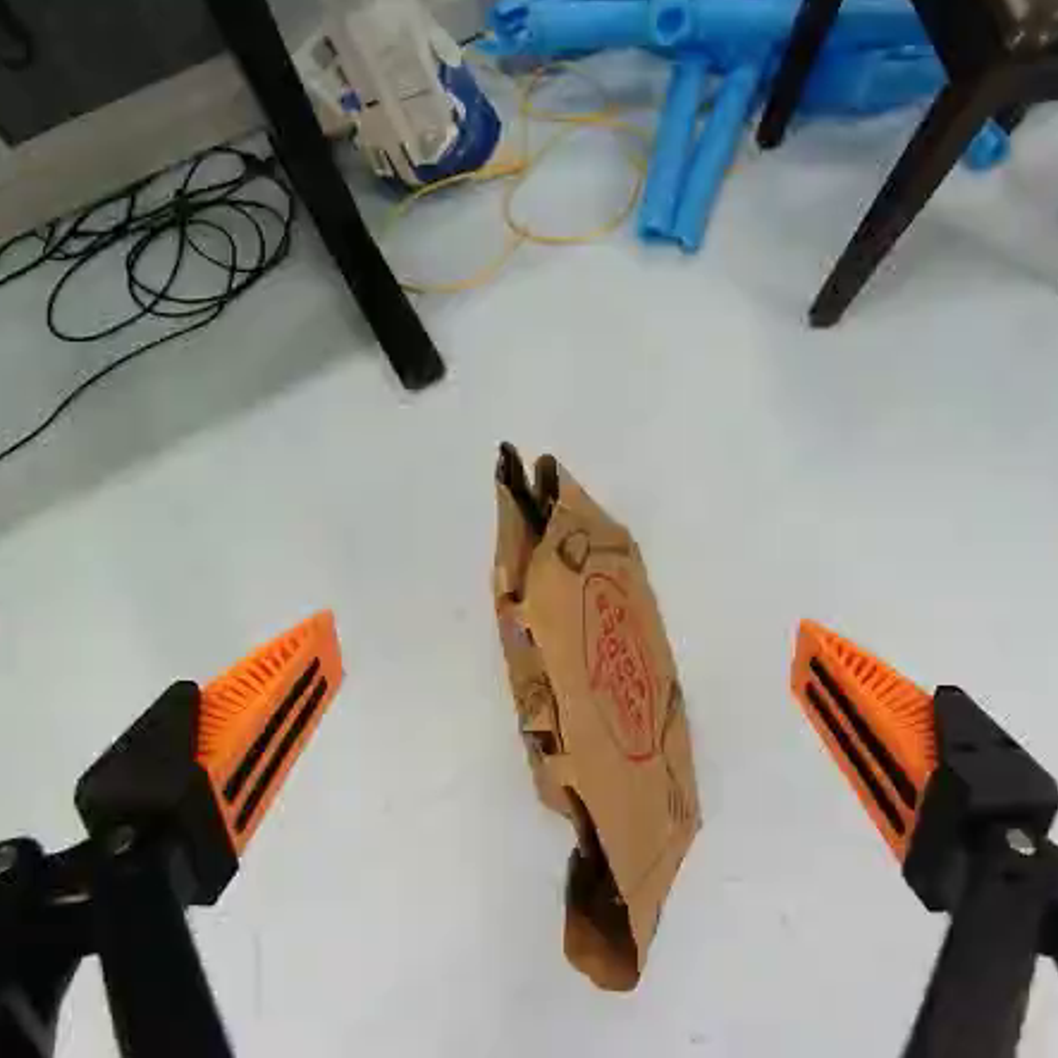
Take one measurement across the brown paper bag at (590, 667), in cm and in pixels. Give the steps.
Actual span ≈ 35.3 cm
Edge pixels: (548, 458), (648, 947)
Span in pixels = √((648 − 548)² + (947 − 458)²) = 499 px
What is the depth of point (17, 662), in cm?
73.2
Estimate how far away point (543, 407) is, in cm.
84.4
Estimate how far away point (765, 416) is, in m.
0.83
